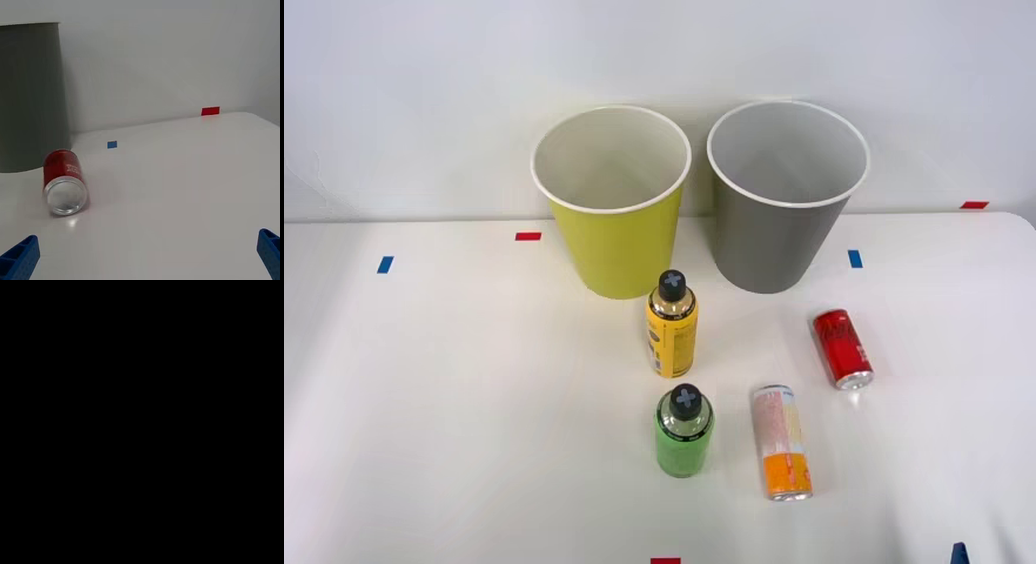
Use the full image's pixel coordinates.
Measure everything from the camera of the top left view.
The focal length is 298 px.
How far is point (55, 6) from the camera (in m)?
0.571
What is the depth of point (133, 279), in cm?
26.3
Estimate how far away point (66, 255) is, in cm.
30.0
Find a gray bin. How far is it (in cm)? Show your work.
Pixel: (17, 102)
Edges: (9, 25), (22, 171)
Apparent span = √((22 − 9)² + (171 − 25)²) = 147 px
Actual span ≈ 23.3 cm
Depth = focal length × actual span ÷ apparent span = 298 × 23.3 ÷ 147 = 47.2 cm
